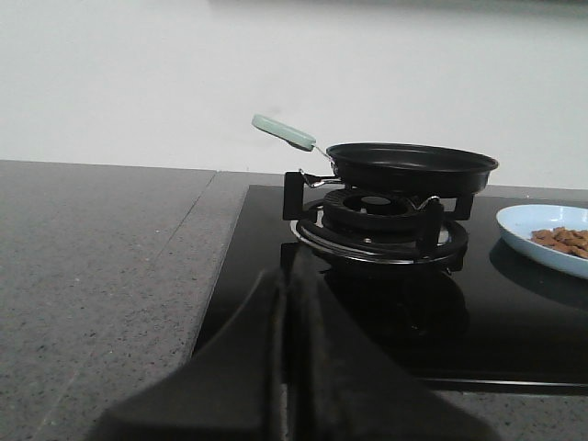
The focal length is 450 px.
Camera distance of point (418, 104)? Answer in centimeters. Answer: Roughly 71.7 centimeters
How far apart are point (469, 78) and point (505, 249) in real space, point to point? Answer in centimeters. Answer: Roughly 35.4 centimeters
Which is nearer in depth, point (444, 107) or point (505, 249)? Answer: Point (505, 249)
